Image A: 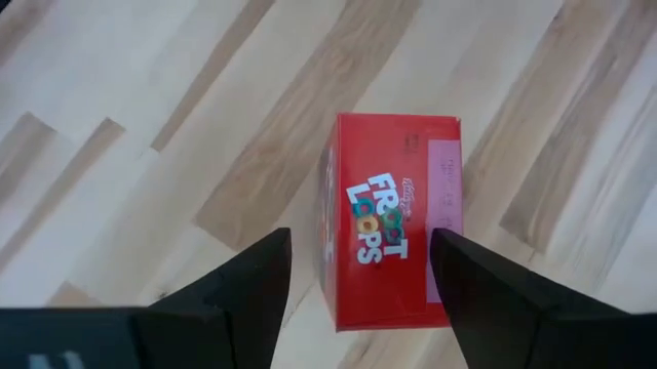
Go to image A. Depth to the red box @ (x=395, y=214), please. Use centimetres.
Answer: 11.0 centimetres
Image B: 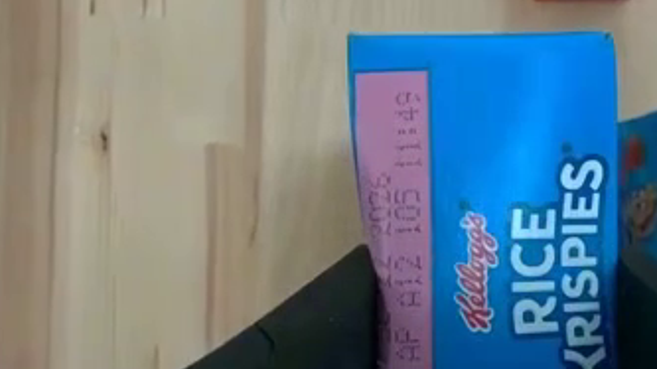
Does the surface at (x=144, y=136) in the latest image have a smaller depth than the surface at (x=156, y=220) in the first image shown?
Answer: No
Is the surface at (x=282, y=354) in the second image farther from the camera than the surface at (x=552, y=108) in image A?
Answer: No
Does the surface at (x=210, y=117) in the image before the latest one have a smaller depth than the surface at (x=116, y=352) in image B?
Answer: Yes
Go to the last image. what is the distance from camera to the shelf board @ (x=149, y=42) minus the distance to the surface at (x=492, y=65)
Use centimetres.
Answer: 28.0 centimetres
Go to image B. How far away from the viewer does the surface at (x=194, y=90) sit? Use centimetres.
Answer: 37.4 centimetres
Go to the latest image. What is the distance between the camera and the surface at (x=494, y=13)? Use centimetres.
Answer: 23.7 centimetres
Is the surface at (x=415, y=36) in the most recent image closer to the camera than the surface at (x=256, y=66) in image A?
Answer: Yes
